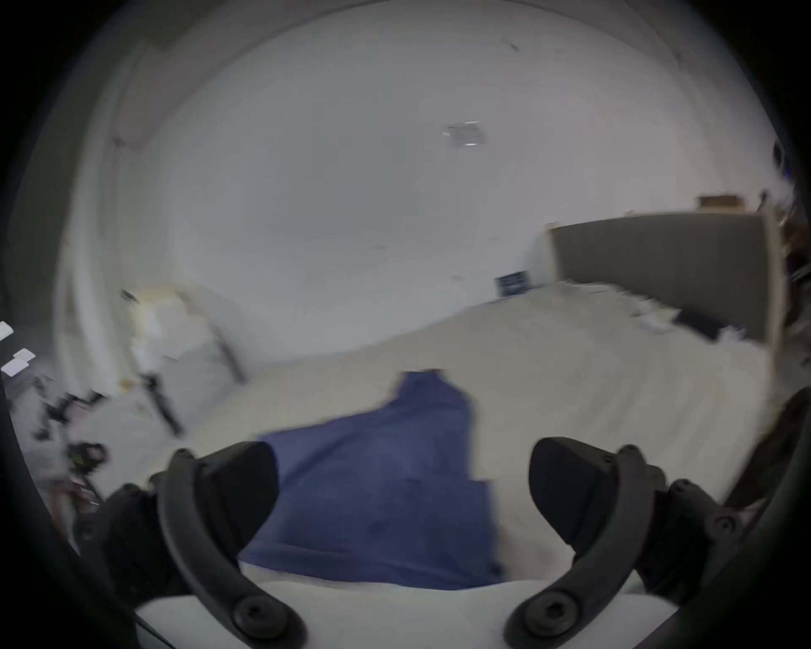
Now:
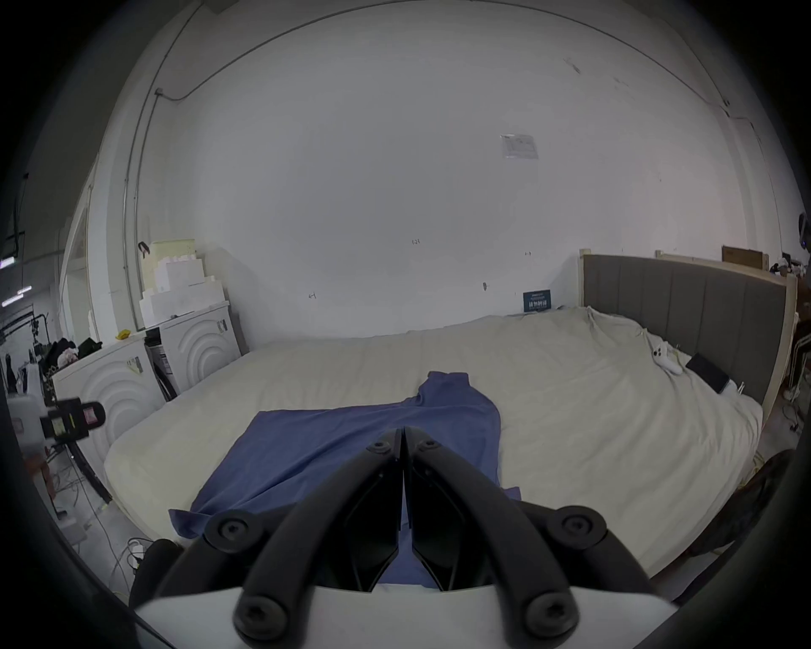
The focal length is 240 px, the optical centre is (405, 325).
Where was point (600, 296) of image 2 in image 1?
[574, 268]
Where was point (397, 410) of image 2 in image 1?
[373, 415]
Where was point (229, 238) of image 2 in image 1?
[207, 275]
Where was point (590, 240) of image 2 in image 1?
[555, 214]
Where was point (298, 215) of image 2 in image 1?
[267, 243]
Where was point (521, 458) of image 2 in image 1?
[494, 446]
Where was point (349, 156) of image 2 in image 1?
[306, 176]
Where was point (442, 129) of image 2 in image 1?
[390, 133]
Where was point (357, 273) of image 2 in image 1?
[332, 289]
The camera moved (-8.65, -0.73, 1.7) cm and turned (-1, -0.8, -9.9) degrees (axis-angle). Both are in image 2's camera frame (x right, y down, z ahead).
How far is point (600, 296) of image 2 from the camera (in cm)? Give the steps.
In image 1: (574, 268)
Lens distortion: too large to triangulate
Depth by eye ≈ 94.1 cm
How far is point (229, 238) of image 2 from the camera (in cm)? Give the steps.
In image 1: (207, 275)
Lens distortion: too large to triangulate
Depth by eye ≈ 129.6 cm
